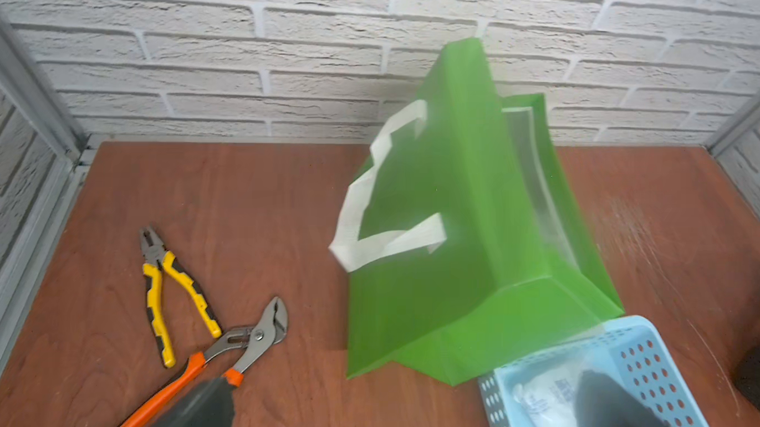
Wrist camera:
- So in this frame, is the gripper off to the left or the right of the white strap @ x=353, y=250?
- Right.
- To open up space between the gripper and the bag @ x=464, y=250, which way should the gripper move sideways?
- Left.
